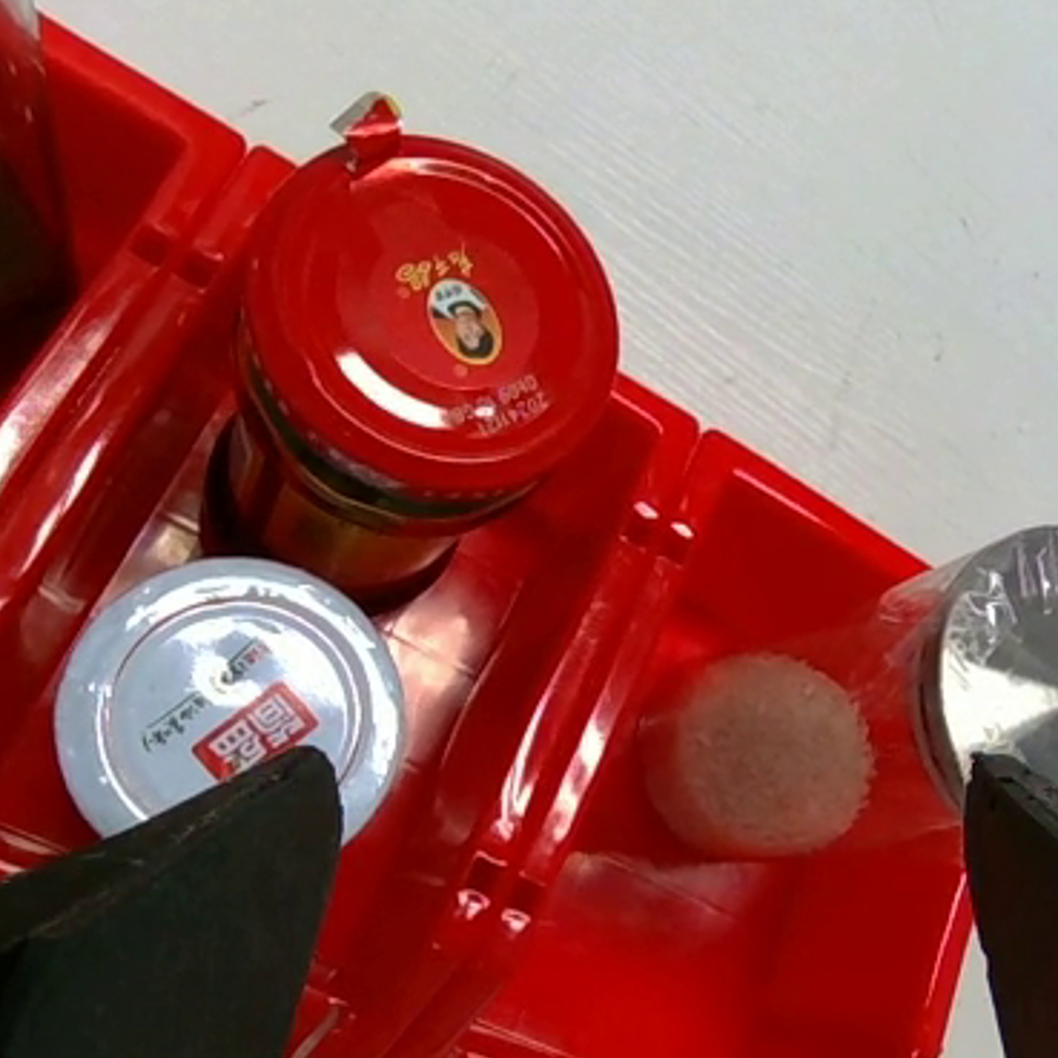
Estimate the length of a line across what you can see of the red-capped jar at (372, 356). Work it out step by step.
Physical span ~ 5.9 cm
Endpoints: (246, 288), (564, 460)
Apparent span = sqrt((564 - 246)**2 + (460 - 288)**2) = 362 px
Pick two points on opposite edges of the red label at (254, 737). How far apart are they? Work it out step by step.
Physical span ~ 2.0 cm
Endpoints: (210, 770), (302, 702)
Apparent span = sqrt((302 - 210)**2 + (770 - 702)**2) = 114 px
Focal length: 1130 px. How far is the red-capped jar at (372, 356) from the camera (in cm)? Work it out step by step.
Distance = focal length * physical span / apparent span = 1130 * 5.9 / 362 = 18.4 cm
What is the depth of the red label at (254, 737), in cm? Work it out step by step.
Distance = focal length * physical span / apparent span = 1130 * 2.0 / 114 = 19.8 cm
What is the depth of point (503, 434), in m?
0.20
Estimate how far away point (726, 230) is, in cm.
38.8
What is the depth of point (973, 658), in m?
0.21
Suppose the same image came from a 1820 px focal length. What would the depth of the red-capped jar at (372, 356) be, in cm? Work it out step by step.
Distance = focal length * physical span / apparent span = 1820 * 5.9 / 362 = 29.7 cm
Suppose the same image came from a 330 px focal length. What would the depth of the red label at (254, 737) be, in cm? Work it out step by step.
Distance = focal length * physical span / apparent span = 330 * 2.0 / 114 = 5.8 cm
